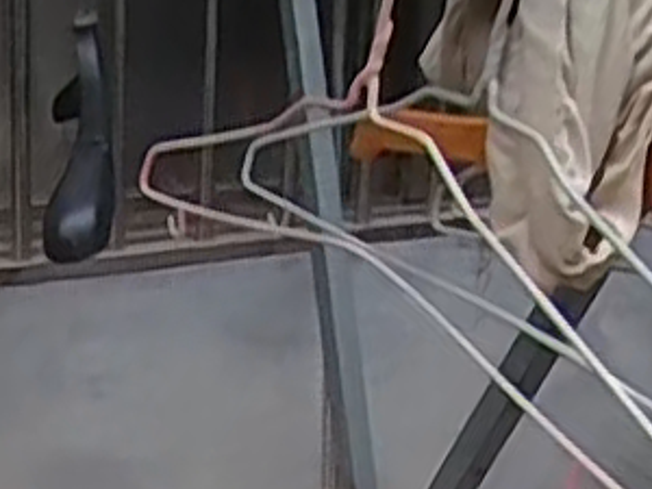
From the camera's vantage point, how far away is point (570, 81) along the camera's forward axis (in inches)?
25.81

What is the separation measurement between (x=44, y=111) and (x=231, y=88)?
0.254 m

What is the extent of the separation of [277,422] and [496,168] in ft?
3.125

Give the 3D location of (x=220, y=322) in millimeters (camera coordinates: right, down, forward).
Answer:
(-130, 96, 1546)

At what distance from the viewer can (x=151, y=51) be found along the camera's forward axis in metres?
1.284

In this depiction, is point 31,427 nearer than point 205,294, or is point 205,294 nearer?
point 31,427

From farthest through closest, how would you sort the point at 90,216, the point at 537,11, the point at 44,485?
the point at 44,485 → the point at 90,216 → the point at 537,11

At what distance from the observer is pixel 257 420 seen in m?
1.578

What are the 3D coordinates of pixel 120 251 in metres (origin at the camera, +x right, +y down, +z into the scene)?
(-0.247, 0.008, 1.506)

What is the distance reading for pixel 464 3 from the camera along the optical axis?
26.48 inches

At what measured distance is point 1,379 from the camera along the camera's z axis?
1.335 m

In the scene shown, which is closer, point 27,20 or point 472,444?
point 472,444

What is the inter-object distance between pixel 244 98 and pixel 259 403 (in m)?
0.380

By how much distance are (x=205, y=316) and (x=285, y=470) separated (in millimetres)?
229

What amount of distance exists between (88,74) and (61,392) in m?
0.460

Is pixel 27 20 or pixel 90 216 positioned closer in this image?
pixel 90 216

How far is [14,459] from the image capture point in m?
1.387

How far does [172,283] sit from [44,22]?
36.9 centimetres

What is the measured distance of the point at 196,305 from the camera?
1532mm

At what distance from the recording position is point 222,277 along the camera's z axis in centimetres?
153.2

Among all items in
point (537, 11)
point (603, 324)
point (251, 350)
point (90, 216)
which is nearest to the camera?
point (537, 11)

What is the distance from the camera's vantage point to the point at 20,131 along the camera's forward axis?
4.444 ft

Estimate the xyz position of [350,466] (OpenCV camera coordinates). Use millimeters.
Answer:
(22, 197, 1122)
